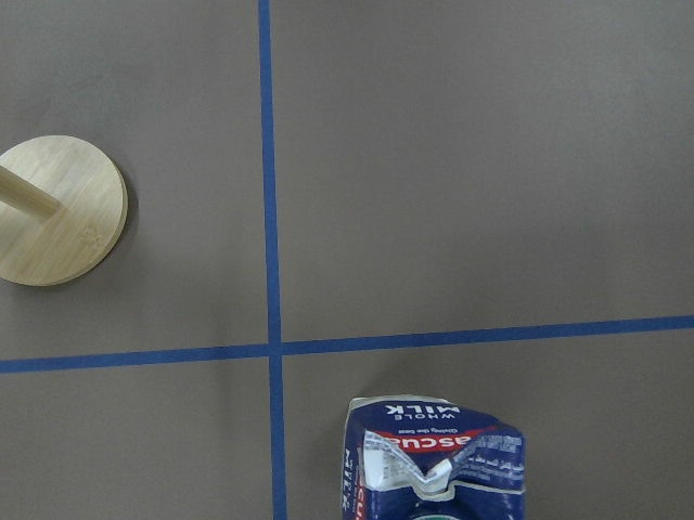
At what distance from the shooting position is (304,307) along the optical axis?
0.40 meters

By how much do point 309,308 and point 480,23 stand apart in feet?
0.98

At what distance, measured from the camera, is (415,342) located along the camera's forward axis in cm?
39.4

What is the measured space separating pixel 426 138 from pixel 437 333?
165 mm

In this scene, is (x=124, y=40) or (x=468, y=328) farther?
(x=124, y=40)

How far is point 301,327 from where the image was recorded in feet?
1.30

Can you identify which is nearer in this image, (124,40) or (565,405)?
(565,405)

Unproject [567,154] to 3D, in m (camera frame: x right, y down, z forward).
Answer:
(0.186, -0.092, 0.425)

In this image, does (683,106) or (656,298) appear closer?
(656,298)

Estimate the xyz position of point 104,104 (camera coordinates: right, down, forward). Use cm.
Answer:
(-21.3, -13.9, 44.2)

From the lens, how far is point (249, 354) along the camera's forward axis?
1.291ft

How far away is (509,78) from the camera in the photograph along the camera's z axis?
0.44 m

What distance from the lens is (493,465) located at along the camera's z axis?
189 millimetres

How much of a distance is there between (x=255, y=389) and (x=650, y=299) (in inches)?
12.51

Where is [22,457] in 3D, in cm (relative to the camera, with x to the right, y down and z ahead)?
(-24.6, 14.8, 37.9)

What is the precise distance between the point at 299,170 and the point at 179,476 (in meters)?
0.26

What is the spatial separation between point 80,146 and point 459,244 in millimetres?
323

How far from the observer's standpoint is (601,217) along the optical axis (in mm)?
413

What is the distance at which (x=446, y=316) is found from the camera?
39.8 centimetres

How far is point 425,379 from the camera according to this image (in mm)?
388

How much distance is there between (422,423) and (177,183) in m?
0.29
